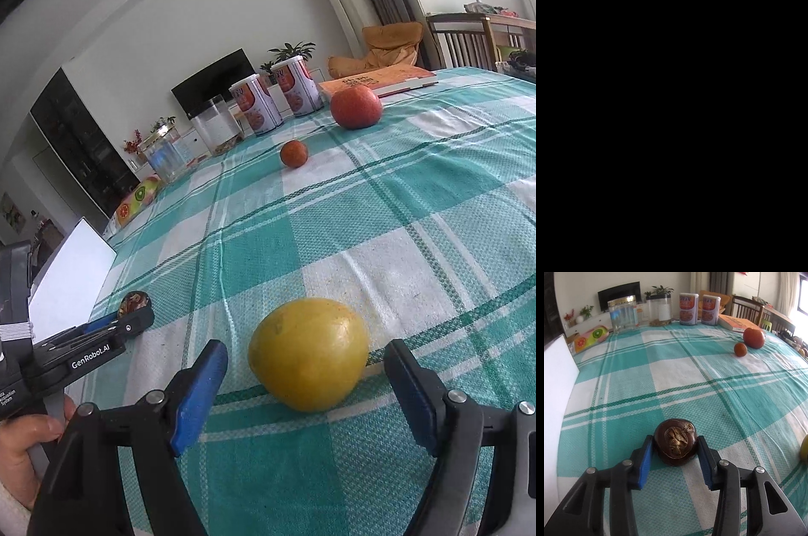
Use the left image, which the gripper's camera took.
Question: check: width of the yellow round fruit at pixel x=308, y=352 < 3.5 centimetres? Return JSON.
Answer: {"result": false}

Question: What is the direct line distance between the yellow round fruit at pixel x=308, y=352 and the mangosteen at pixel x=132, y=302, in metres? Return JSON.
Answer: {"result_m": 0.199}

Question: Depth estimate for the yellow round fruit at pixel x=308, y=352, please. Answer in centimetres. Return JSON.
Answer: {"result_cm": 9.7}

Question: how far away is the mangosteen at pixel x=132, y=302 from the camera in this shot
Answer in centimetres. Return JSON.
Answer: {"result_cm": 21.1}

